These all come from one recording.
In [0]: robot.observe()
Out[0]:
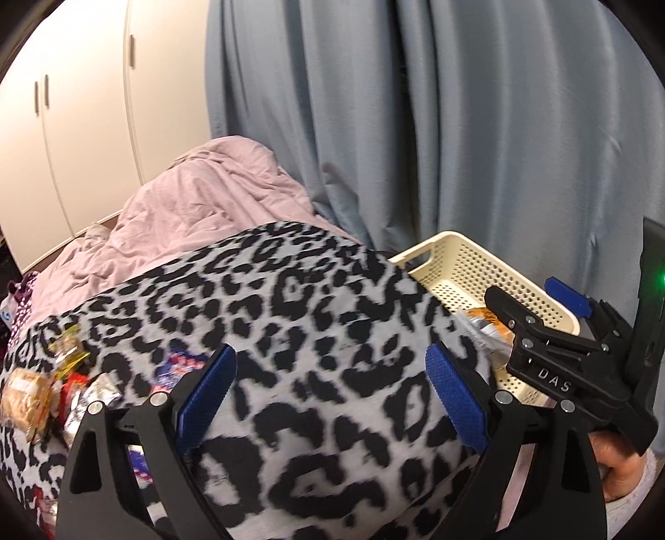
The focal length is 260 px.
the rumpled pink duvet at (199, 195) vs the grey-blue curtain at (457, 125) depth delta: 35.3 centimeters.
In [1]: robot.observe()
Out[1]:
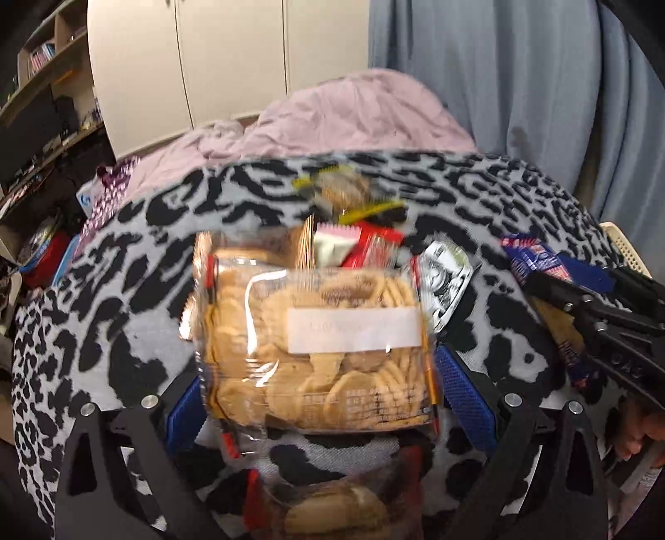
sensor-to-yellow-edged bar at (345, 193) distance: 16.7 centimeters.
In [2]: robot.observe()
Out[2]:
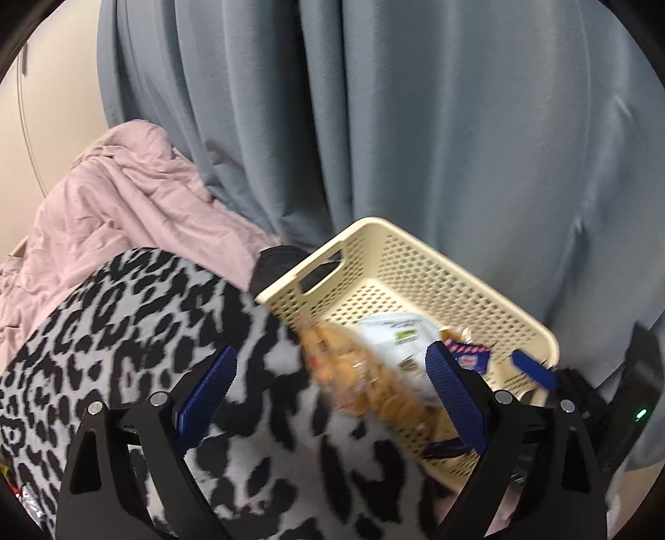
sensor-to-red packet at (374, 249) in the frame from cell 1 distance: 15.6 centimeters.
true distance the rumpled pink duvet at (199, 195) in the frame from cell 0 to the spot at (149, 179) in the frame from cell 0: 57.1 centimeters.
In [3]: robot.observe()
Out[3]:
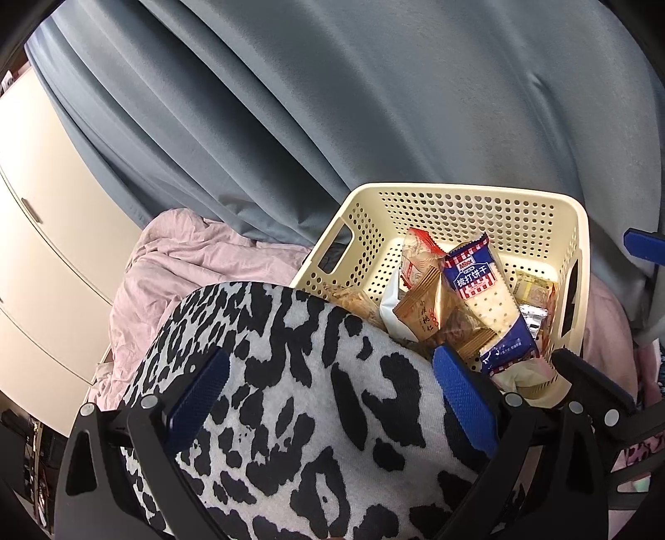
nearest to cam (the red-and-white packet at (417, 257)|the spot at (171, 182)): The red-and-white packet at (417, 257).
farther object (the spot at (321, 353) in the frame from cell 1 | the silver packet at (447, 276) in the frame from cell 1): The silver packet at (447, 276) in the frame from cell 1.
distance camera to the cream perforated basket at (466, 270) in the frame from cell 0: 42.0 centimeters.
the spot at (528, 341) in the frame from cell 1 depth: 12.2 centimeters.
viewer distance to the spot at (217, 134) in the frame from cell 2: 38.7 centimeters.
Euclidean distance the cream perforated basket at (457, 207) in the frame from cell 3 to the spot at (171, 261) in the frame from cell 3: 81.2 centimeters.
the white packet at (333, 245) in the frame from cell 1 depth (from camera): 14.4 centimeters.
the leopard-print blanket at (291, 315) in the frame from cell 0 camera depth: 24.3 centimeters.
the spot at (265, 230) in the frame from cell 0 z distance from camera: 36.3 centimeters.
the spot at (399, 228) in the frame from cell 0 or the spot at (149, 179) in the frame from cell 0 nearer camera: The spot at (399, 228) in the frame from cell 0.
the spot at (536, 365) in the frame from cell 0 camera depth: 9.6 centimeters.
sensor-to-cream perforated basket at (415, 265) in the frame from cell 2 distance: 30.1 centimeters.
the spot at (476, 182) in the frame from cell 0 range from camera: 36.9 centimeters.
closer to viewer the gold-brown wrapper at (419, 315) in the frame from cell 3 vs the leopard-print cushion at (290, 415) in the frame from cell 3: The leopard-print cushion.
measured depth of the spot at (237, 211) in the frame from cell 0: 67.7 centimeters.
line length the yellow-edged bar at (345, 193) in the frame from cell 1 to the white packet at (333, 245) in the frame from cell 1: 4.5 centimeters.
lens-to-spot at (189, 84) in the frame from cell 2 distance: 31.0 centimeters.
